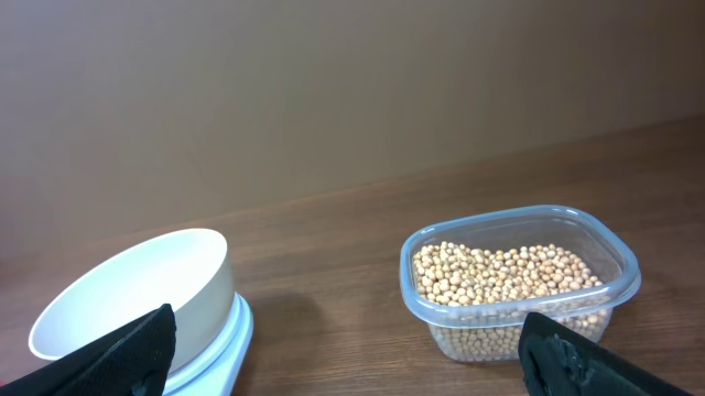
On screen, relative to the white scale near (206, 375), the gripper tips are higher.
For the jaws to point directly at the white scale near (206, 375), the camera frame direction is down.
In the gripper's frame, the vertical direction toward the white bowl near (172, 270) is down.
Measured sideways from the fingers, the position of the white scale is 12.2 cm to the left.
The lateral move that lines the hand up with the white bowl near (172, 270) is 19.7 cm to the left.
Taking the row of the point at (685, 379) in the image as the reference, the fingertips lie above it.
